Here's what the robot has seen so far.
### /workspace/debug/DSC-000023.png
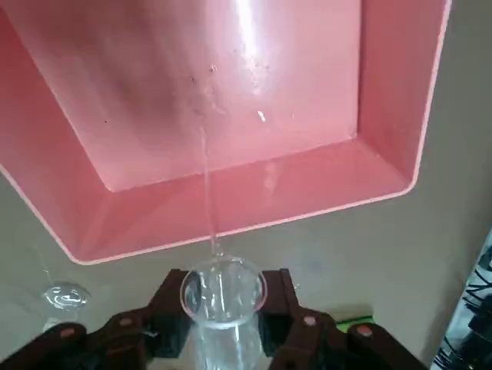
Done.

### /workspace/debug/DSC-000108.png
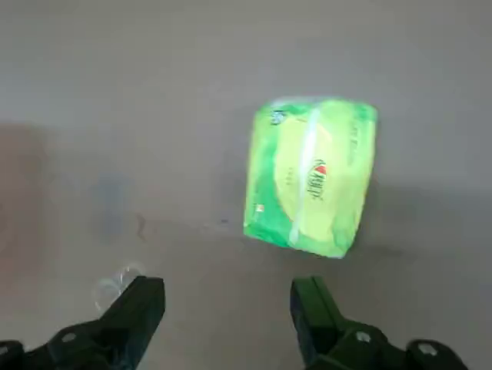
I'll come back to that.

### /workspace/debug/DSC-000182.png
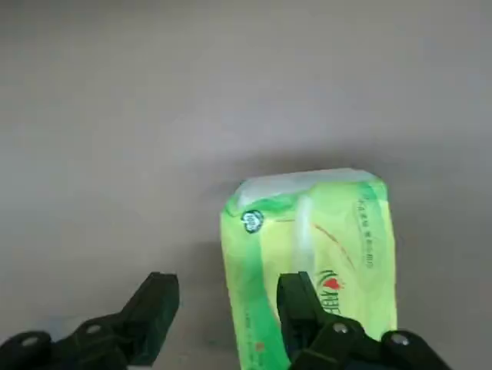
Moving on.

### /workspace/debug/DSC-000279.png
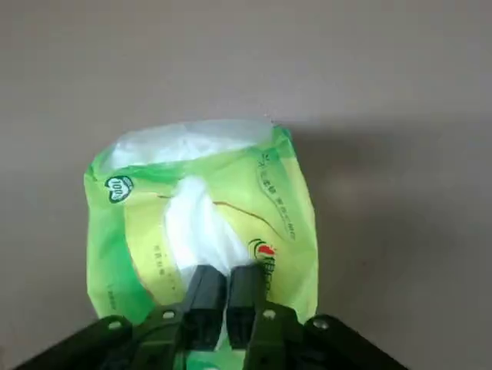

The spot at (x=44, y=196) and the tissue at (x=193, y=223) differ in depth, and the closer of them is the tissue at (x=193, y=223).
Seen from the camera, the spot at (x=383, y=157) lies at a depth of 17.1 centimetres.
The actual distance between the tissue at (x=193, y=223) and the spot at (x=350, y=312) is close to 12.0 centimetres.
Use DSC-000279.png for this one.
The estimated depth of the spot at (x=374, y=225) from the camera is 17.8 centimetres.
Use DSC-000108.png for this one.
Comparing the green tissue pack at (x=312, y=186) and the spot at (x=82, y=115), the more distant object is the spot at (x=82, y=115).
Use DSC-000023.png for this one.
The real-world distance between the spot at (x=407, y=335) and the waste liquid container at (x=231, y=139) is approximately 64.6 centimetres.
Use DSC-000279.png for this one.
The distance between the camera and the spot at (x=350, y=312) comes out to 18.9 centimetres.
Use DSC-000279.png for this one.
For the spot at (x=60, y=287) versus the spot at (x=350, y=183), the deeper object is the spot at (x=60, y=287).
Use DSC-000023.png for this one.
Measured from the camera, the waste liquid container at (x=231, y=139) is 32.8 centimetres away.
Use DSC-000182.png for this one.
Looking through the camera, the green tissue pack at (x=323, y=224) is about 17.4 centimetres away.
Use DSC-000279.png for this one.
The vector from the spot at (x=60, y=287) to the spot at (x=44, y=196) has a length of 6.8 centimetres.
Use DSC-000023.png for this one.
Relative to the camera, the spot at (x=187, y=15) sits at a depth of 25.5 centimetres.
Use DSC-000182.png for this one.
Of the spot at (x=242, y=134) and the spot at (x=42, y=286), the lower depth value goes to the spot at (x=242, y=134).
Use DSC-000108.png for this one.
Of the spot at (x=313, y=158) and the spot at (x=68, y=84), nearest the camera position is the spot at (x=313, y=158).
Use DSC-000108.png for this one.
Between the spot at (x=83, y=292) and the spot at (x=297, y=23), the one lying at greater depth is the spot at (x=83, y=292).
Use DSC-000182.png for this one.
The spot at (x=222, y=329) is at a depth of 25.2 centimetres.
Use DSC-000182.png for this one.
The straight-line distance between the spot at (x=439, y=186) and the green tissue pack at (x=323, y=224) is 10.8 centimetres.
